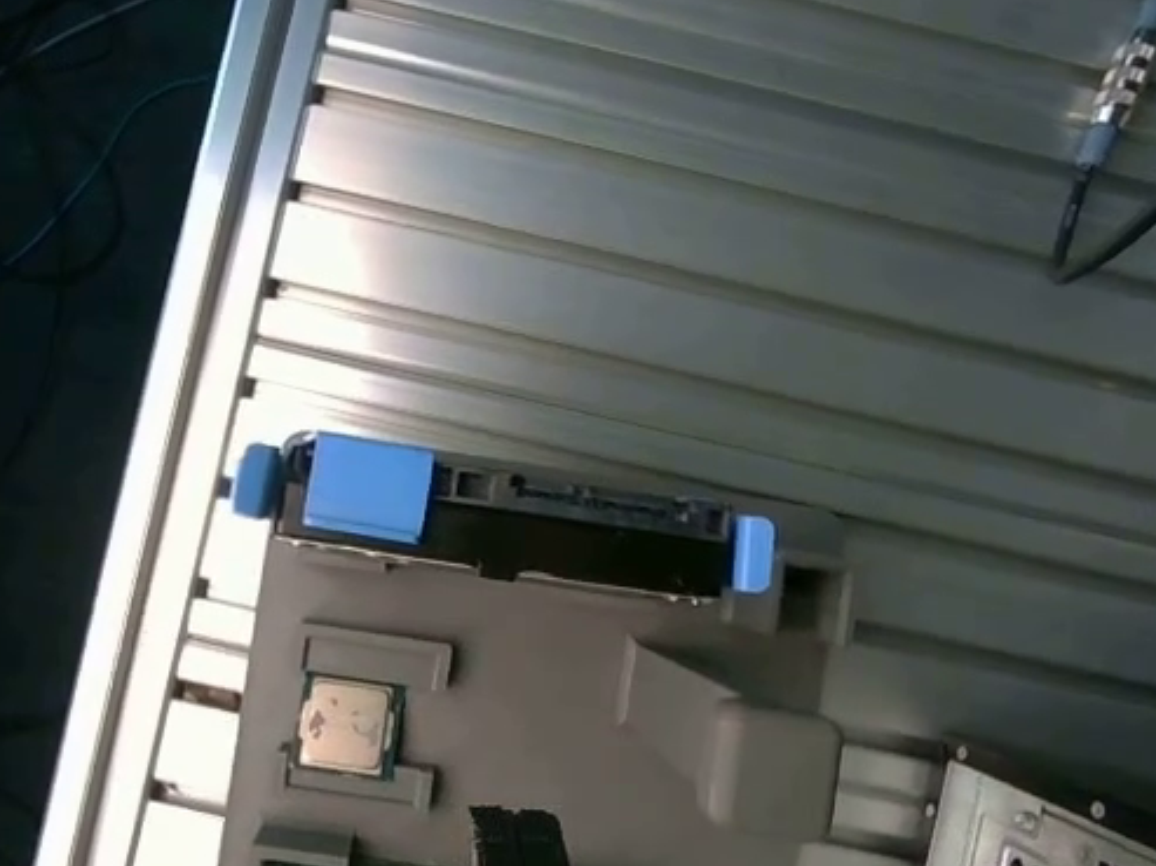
The processor chip has a width of 1.4 inches.
Of the disk and the grey holder tray, the one in front from the camera's view is the disk.
Between the processor chip and the light-blue carrier rail, the greater distance from the camera belongs to the processor chip.
Measured point to point, the disk at (592, 515) and the processor chip at (350, 724) are 6.7 inches apart.
